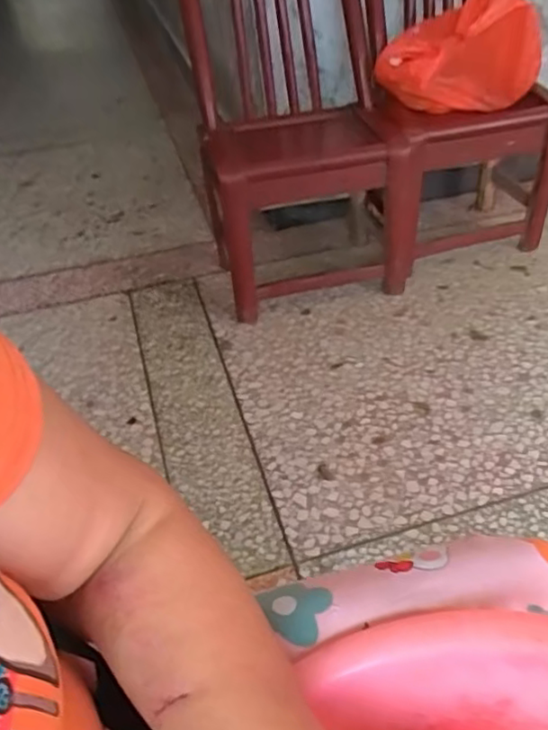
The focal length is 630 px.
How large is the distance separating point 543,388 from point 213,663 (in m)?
1.030

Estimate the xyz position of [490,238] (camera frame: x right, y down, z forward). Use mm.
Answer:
(562, -319, 1621)

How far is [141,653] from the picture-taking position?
0.316m

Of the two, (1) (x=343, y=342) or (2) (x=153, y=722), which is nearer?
(2) (x=153, y=722)

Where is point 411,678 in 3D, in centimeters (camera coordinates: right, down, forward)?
(7.8, 17.7, 32.8)

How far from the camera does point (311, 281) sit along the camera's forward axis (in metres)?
1.457

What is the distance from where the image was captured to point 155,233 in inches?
69.99

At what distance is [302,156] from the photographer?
1.306 metres

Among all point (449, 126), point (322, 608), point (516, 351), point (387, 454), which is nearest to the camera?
point (322, 608)

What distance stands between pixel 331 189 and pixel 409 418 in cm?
51.8

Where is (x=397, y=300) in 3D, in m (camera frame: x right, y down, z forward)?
(0.286, -0.142, 1.446)

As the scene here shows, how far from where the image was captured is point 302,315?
56.14 inches

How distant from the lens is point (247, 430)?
1.143m

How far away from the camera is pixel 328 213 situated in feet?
5.475

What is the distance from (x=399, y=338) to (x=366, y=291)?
0.628ft

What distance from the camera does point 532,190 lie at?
165.0 centimetres

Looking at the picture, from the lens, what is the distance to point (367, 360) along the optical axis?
4.222 feet

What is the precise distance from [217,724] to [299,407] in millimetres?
900

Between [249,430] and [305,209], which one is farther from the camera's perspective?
[305,209]

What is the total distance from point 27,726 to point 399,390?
3.366 ft

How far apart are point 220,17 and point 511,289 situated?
94.8 cm

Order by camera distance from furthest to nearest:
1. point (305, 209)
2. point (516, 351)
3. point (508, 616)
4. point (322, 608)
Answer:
point (305, 209)
point (516, 351)
point (322, 608)
point (508, 616)

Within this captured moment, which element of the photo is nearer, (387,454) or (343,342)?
(387,454)
